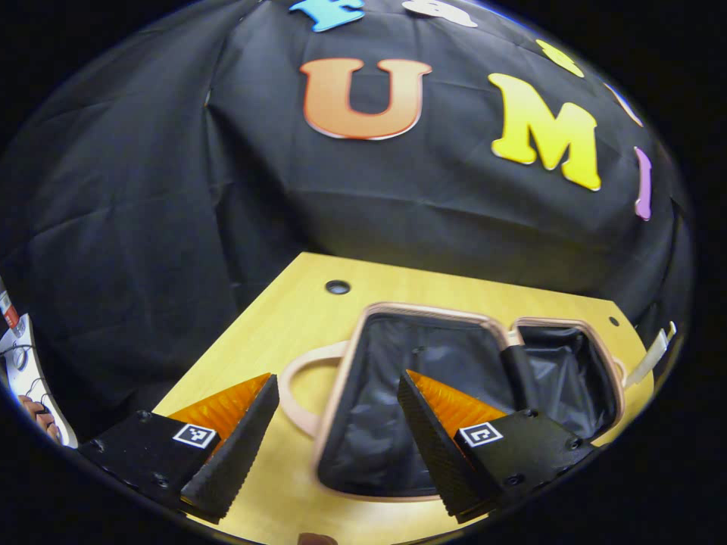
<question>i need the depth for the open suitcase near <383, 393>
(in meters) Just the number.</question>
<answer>0.215</answer>
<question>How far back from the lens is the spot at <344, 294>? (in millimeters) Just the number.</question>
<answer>432</answer>
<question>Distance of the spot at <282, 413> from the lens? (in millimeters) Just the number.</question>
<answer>196</answer>
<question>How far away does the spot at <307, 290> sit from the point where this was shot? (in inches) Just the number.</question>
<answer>16.9</answer>
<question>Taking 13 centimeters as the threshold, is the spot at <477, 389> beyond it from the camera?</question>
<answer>yes</answer>
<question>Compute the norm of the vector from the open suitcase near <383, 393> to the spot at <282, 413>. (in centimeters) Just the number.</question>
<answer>10.7</answer>
